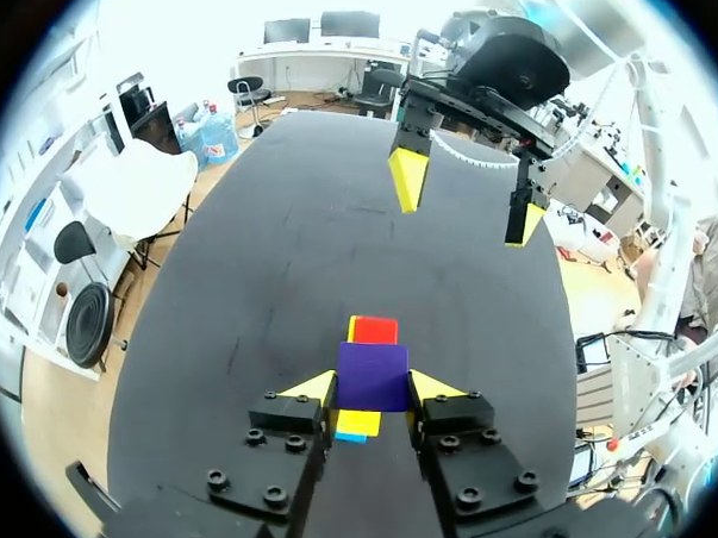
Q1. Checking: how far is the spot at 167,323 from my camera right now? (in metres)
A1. It's 0.267 metres away.

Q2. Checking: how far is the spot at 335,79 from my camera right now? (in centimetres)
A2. It's about 237.9 centimetres away.

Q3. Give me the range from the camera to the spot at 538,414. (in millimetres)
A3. 231 millimetres, roughly.

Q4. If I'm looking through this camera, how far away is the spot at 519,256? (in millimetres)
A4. It's 376 millimetres away.

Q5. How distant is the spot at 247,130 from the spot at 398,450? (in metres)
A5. Roughly 2.633 metres in a straight line.

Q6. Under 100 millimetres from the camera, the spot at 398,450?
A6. No.

